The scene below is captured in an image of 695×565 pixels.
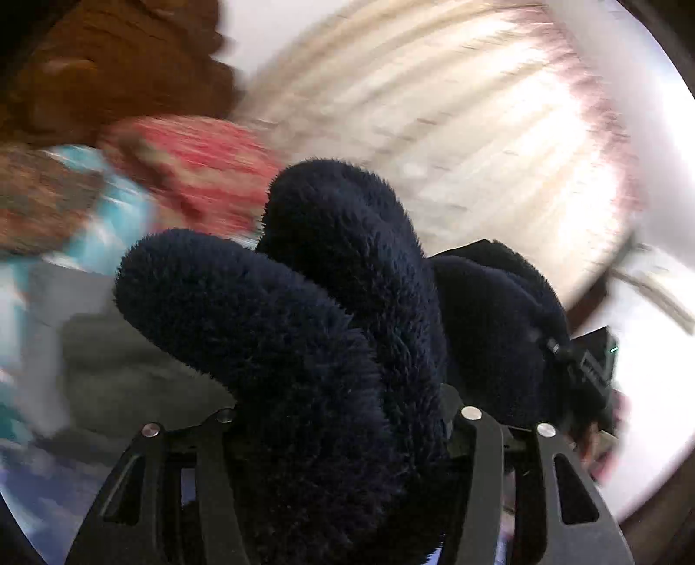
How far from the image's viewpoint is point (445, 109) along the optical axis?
1.011m

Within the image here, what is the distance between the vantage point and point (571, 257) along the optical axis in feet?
4.422

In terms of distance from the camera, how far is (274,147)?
3.621ft

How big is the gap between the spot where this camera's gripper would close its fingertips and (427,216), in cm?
129.1

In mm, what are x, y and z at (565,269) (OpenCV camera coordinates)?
(1508, -185, 1388)

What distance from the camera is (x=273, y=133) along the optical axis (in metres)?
1.071

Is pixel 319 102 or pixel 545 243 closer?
pixel 319 102

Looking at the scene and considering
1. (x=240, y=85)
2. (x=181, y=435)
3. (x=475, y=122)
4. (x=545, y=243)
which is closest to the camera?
(x=181, y=435)

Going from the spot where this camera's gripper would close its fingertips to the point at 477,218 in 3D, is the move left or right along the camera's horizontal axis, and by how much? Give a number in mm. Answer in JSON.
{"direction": "right", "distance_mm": 696}

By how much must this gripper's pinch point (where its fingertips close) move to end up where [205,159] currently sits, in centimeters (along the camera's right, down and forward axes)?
(-32.4, -34.5, 35.8)

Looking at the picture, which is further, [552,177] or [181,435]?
[552,177]

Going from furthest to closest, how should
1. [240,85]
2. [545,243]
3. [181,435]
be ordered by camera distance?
1. [545,243]
2. [240,85]
3. [181,435]

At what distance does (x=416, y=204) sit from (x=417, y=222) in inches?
3.87

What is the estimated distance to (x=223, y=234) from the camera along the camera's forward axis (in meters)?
0.556

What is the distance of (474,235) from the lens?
1.320 metres

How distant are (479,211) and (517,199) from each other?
273mm

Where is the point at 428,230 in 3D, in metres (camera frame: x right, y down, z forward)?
(0.417, -0.336, 1.313)

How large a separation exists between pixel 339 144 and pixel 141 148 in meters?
0.938

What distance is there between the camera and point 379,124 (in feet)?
3.494

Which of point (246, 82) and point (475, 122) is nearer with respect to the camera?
point (246, 82)

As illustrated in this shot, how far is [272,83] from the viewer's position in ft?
3.107

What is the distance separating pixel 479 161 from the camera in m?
1.126

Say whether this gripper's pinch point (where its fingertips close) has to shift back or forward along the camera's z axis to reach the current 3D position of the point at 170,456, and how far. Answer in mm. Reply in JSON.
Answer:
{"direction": "back", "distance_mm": 73}

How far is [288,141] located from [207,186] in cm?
77.8

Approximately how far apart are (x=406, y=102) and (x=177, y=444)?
4.572 feet

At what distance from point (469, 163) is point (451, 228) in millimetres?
365

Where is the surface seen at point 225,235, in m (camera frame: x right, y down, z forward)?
(-0.283, -0.140, 0.561)
